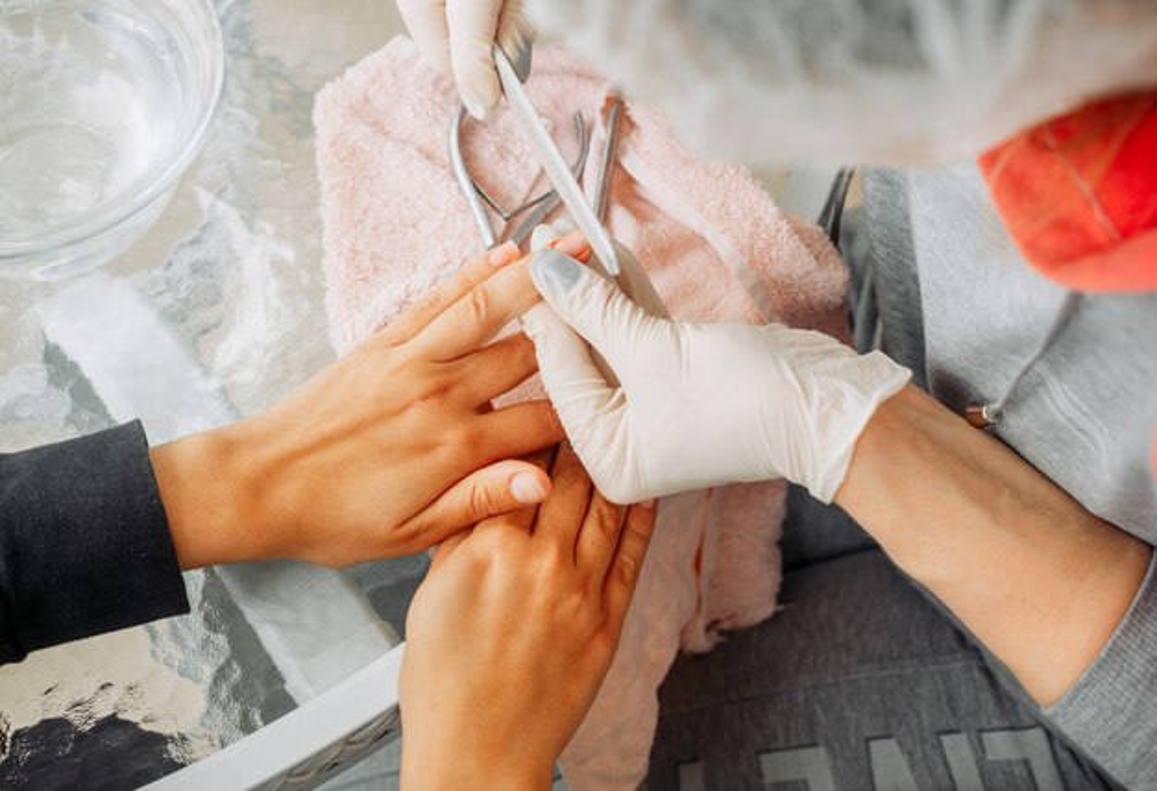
the depth at the pink terry cloth, in cm? No need to be exact. Spell it out.
Answer:
Sixty-two centimetres
Now find how far the white latex glove at (697, 394) is from the pink terry cloth at (686, 267). Report lengths in cm. No need to be exact. Spell it out.
Answer:
Eight centimetres
